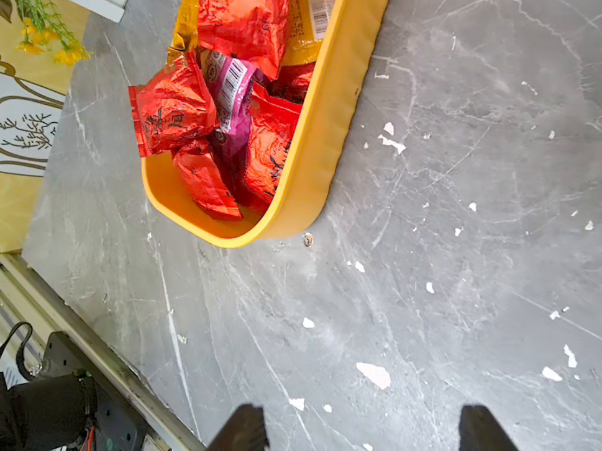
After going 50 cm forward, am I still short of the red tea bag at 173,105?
Nope

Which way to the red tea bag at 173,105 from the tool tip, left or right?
Left

